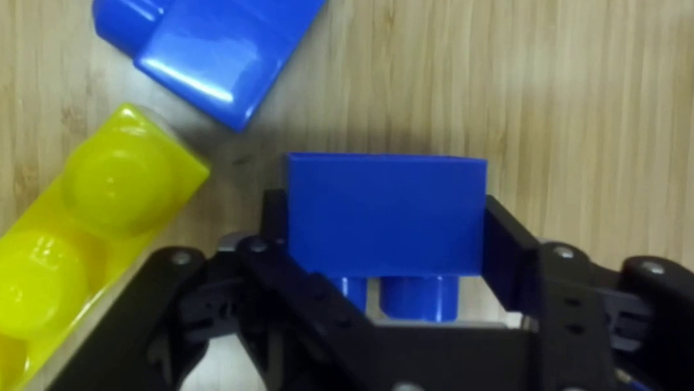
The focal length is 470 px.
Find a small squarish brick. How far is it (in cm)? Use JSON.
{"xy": [385, 217], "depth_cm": 13.9}
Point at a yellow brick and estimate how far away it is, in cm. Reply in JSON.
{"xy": [38, 275], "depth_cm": 11.3}
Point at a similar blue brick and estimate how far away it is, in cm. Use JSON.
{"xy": [232, 22], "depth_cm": 13.7}
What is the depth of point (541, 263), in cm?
11.7
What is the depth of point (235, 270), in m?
0.12
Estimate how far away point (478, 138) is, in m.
0.18
